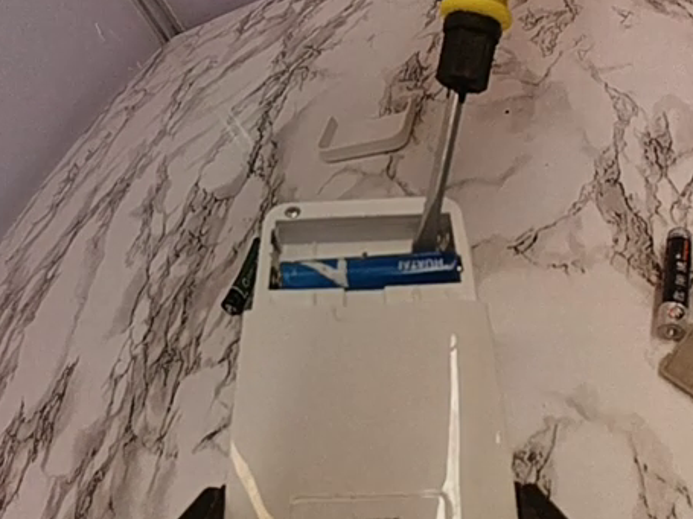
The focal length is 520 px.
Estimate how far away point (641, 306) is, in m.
0.161
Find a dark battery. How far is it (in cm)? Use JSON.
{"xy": [677, 277], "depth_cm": 15.2}
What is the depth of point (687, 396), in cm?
13.4
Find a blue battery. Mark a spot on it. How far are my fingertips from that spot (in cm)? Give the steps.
Where the fingertips would meet: at (371, 514), depth ≈ 9.3 cm
Blue battery: at (364, 273), depth ≈ 11.9 cm
Ahead = object depth − fingertip depth = 11.9 − 9.3 = 2.6 cm
Right of the fingertips ≈ -0.1 cm
Down from the fingertips ≈ -4.7 cm
Distance = √(ahead² + right² + down²) = √(2.6² + (-0.1)² + (-4.7)²) = 5.4 cm
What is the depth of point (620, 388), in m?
0.146
